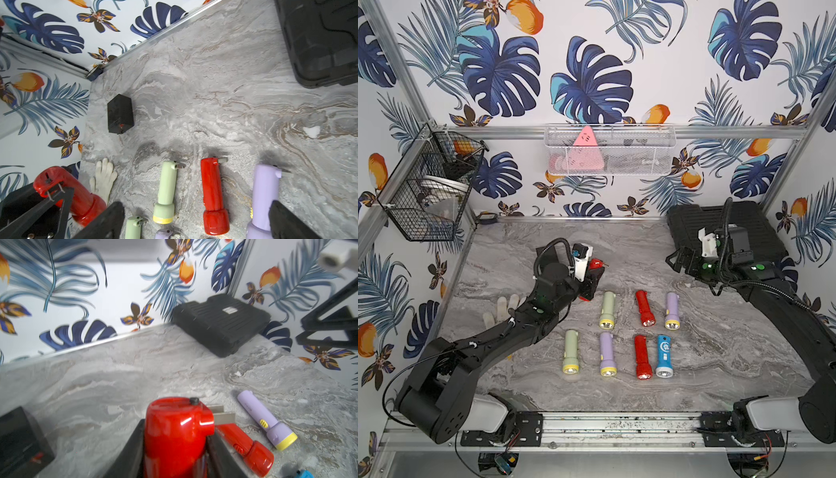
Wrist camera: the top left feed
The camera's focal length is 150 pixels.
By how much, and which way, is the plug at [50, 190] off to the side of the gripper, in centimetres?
left by 20.1 cm
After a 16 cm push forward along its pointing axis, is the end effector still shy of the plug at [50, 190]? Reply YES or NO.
NO
